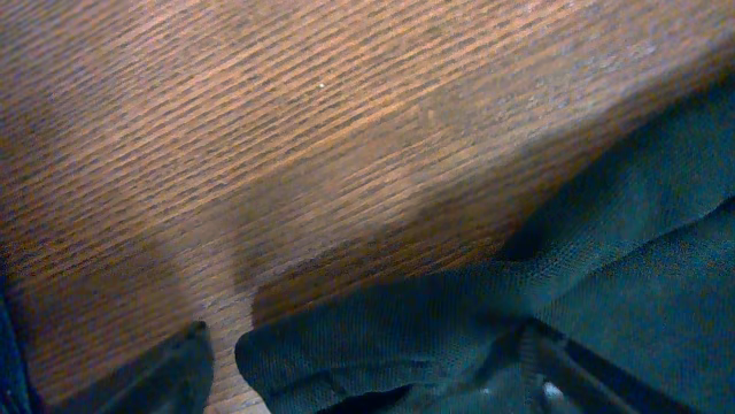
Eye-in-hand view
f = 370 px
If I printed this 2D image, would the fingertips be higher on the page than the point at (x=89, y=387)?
yes
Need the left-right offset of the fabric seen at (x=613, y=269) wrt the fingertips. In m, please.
0.063 m right
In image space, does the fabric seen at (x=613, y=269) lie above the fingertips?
yes
